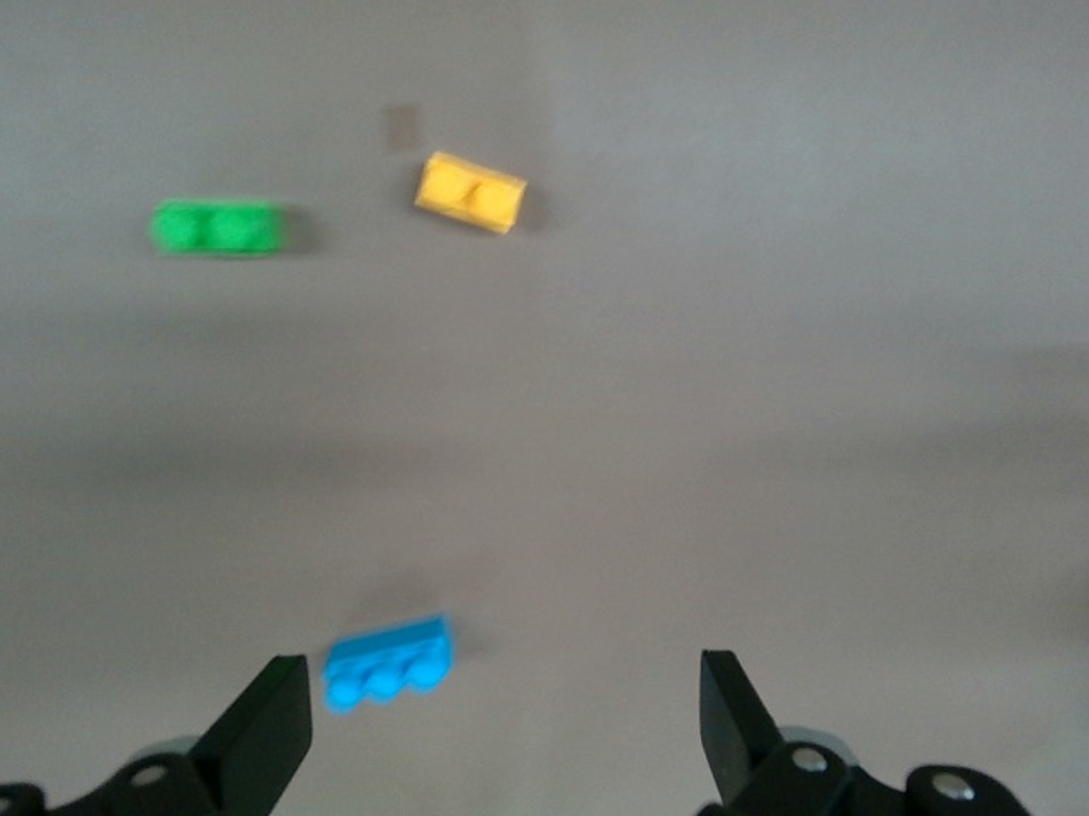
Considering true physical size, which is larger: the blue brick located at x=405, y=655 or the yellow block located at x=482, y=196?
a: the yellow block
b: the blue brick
b
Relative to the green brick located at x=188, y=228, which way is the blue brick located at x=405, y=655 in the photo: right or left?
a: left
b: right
b
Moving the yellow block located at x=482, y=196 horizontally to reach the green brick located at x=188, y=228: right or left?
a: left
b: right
a
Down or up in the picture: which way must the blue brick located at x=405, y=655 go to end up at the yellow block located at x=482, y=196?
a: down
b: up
b
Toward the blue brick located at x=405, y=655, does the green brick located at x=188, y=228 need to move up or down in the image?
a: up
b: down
b
